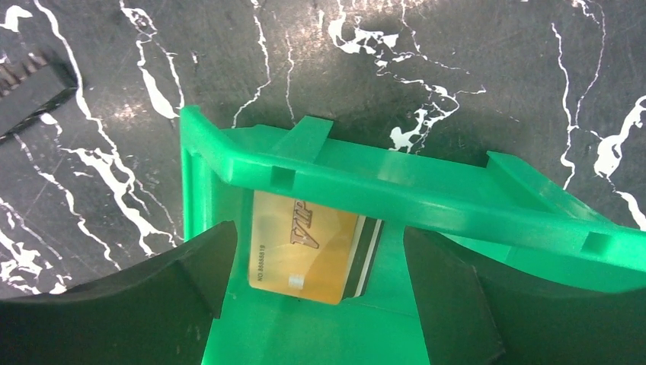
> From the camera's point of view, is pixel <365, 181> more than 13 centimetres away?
No.
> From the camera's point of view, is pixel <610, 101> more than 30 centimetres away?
No.
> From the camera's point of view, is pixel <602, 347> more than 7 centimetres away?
No.
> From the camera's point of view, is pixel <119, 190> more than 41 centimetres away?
No.
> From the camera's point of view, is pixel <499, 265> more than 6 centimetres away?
Yes.
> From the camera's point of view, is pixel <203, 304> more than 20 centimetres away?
No.
